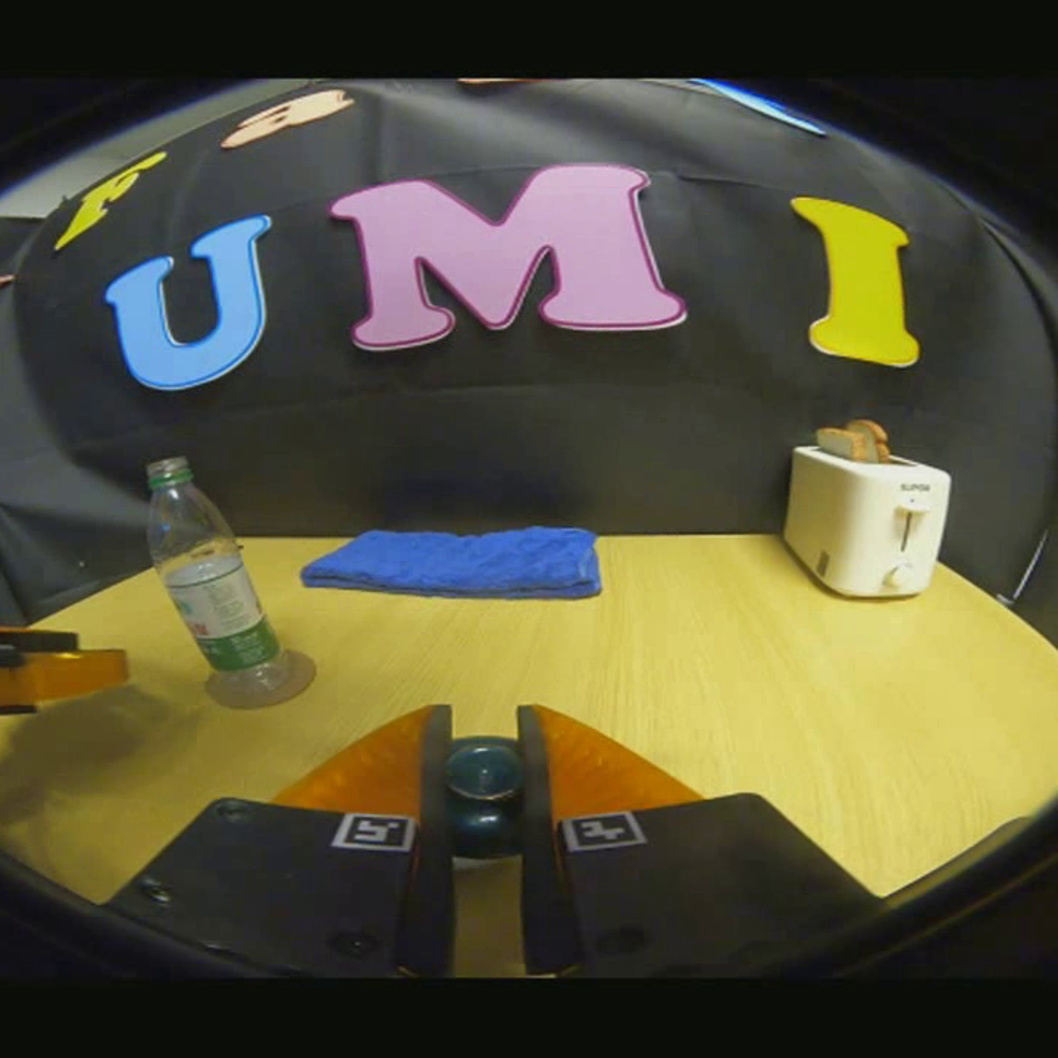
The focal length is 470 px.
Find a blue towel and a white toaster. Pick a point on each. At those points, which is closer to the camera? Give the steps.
Blue towel: pixel (528, 563), depth ≈ 49.9 cm
White toaster: pixel (867, 509), depth ≈ 32.3 cm
Comparison: 32.3 < 49.9
Closer: white toaster
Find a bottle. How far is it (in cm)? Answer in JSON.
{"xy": [260, 673], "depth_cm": 32.2}
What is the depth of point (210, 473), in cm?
67.7
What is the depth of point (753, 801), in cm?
6.8
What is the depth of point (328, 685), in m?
0.341
